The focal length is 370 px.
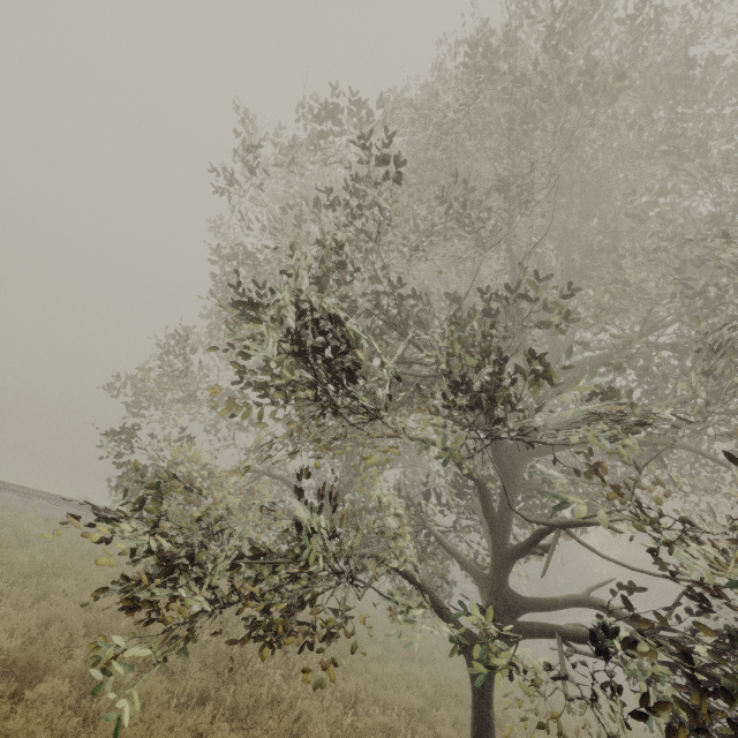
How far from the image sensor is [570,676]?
477cm

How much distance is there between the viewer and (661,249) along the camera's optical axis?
700 cm

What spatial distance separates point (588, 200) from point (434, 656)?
1669cm

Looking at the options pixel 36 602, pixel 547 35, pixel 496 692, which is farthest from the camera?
pixel 496 692

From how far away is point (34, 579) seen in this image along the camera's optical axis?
8.29m

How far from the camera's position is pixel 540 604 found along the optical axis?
5910mm

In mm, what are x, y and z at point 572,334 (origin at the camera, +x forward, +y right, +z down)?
(8711, 4805, -803)

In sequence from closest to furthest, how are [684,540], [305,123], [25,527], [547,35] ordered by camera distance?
[684,540] < [547,35] < [305,123] < [25,527]

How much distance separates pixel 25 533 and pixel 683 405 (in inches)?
663

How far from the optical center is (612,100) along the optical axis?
6.07 metres

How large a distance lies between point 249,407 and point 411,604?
3821mm

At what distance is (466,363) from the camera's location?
175 inches

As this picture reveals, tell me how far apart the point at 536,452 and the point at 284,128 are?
26.3 feet

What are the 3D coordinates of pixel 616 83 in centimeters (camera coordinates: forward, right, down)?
(575, 385, -445)

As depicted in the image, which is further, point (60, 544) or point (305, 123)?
point (60, 544)

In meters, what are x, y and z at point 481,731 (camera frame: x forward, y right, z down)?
(5.50, 1.67, 5.40)

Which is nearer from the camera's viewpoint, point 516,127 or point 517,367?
point 517,367

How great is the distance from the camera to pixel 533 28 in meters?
7.67

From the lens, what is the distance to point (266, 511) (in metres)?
6.05

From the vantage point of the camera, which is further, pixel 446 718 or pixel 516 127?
pixel 446 718

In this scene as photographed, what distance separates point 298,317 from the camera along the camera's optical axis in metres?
3.45

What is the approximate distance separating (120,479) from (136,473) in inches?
15.4
